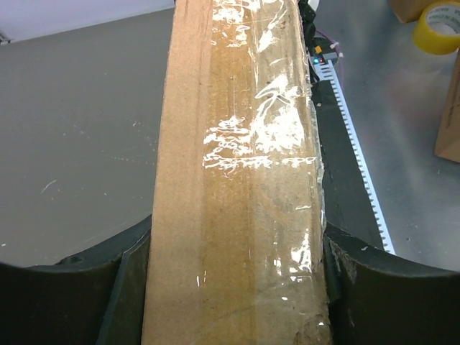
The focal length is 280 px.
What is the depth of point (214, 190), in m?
0.10
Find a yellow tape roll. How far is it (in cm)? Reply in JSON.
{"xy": [438, 29], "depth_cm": 57.2}
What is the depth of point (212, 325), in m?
0.08
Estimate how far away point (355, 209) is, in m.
0.49
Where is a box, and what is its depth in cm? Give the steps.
Pixel: (215, 237)
Endpoints: (156, 172), (322, 172)
Size in pixels = 322 − 156 = 166 px
True size ≈ 6.1 cm
Distance = focal length × true size ÷ size in pixels = 280 × 6.1 ÷ 166 = 10.3 cm
